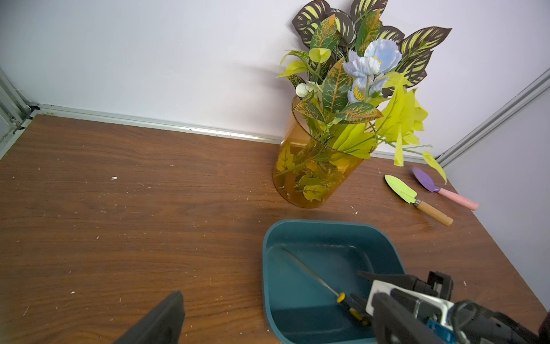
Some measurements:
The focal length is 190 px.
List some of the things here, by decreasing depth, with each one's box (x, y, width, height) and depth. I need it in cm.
- purple garden trowel: [412, 167, 67, 44]; 61.7 cm
- amber glass vase: [273, 110, 90, 98]; 37.1 cm
- teal plastic bin: [262, 220, 142, 124]; 30.8 cm
- artificial flower bouquet: [273, 0, 178, 208]; 22.9 cm

